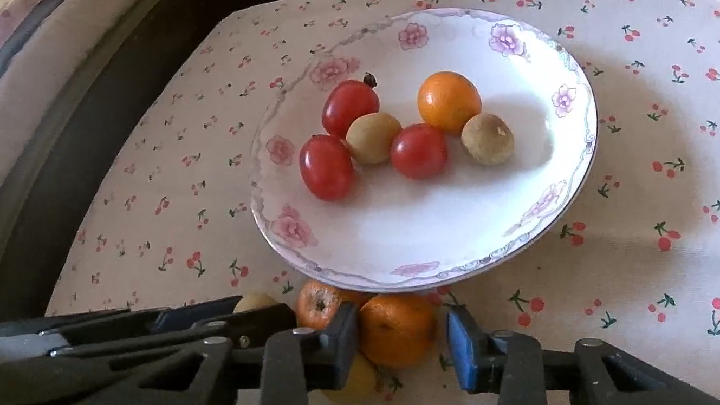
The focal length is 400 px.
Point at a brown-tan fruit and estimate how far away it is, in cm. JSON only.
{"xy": [489, 141], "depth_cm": 18.4}
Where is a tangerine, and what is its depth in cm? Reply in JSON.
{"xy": [447, 99], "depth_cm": 19.4}
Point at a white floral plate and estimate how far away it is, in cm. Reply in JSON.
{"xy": [399, 233], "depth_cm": 19.7}
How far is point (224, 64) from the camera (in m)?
0.338
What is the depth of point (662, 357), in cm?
14.0
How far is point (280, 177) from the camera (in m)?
0.217
